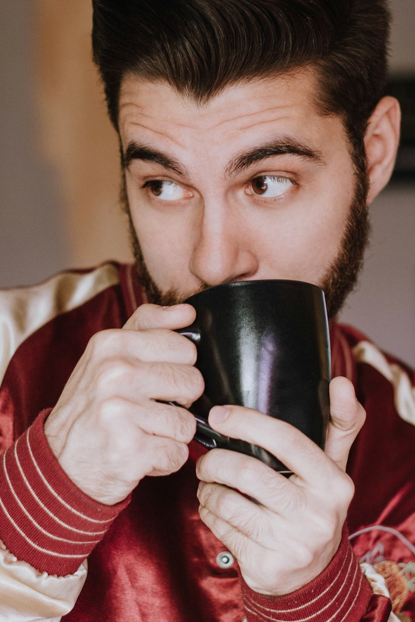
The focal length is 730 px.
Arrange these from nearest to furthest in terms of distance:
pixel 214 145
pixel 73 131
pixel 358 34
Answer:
pixel 214 145 → pixel 358 34 → pixel 73 131

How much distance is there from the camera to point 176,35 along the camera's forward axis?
0.89 meters

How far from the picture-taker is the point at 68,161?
259 centimetres

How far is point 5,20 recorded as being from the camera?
2.55 metres

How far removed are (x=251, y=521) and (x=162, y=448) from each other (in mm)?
98

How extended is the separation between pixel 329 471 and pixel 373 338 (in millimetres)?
2186

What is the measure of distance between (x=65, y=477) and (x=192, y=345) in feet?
0.53

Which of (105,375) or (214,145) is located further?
(214,145)

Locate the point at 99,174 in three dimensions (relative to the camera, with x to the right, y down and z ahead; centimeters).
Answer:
(-38, -48, 257)

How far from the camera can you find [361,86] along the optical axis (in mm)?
1010

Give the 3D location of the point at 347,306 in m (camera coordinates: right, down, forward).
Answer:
(0.51, -0.01, 2.65)

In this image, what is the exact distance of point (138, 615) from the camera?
85 centimetres

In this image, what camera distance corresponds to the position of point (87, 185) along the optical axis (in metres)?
2.58

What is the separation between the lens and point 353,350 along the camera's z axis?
1.21 m

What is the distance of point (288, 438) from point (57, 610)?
28cm

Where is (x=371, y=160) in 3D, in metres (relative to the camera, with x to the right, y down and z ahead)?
(0.26, -0.24, 1.15)

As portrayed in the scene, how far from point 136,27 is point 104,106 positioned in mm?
1594

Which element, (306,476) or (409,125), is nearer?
(306,476)

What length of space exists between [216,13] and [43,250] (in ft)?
6.03

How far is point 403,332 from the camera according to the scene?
2.71m

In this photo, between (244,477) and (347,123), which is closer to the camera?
(244,477)

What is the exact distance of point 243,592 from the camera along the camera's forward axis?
0.72 metres

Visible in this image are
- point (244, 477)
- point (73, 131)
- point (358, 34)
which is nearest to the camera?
point (244, 477)
